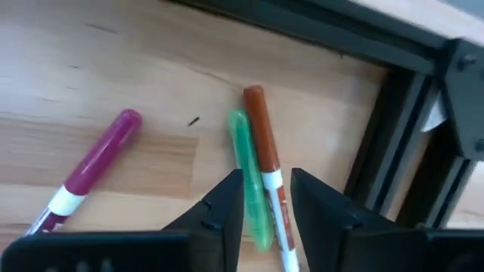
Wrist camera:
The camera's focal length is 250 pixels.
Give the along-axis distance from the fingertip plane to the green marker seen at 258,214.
About 26 millimeters.
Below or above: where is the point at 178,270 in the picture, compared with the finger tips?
Below.
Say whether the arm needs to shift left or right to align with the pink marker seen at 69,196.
Left.
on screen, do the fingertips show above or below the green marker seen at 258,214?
Above.
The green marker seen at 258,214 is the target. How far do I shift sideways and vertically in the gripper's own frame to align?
Left: 3 millimeters, then down: 40 millimeters.
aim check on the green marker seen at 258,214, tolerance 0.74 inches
Nope.
